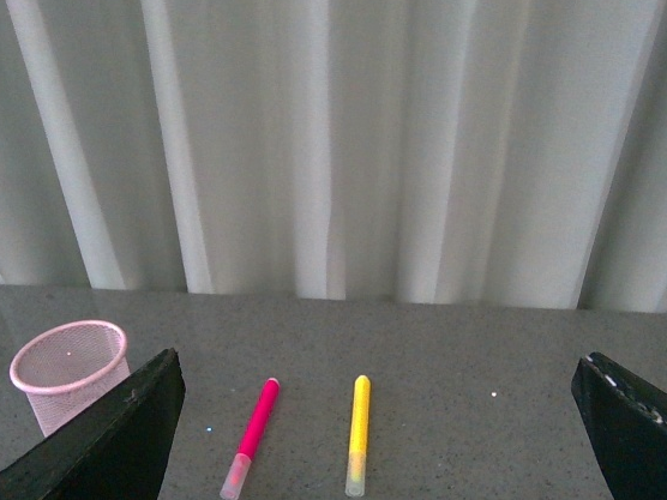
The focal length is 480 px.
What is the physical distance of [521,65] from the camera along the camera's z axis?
0.535 metres

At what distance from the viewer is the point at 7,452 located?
431 mm

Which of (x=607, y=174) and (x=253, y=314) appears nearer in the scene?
(x=607, y=174)

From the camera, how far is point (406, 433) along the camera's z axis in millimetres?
450

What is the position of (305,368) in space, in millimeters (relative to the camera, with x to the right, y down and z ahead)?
(-32, 133, 532)

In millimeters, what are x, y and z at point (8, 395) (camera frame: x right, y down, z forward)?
(-343, 154, 496)

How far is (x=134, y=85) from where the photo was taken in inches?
22.86

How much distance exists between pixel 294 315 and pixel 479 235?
268mm

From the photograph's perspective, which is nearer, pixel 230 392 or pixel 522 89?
pixel 230 392

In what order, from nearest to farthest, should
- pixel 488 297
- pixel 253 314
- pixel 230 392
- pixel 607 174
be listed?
pixel 230 392, pixel 607 174, pixel 253 314, pixel 488 297

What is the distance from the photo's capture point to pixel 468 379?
0.516 metres

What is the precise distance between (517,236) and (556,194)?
2.98 inches

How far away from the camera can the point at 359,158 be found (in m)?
0.593

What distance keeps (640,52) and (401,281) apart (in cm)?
37.7

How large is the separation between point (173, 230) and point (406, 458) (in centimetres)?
44.7

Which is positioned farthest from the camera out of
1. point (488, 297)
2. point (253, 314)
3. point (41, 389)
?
point (488, 297)

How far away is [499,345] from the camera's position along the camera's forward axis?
1.863 feet

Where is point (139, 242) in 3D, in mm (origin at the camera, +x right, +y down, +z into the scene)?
(-275, -10, 675)

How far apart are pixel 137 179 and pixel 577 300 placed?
2.009 ft

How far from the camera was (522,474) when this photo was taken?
41.0 centimetres

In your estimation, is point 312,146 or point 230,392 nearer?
point 230,392

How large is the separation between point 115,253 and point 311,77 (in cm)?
35.7

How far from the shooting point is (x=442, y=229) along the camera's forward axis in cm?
59.6
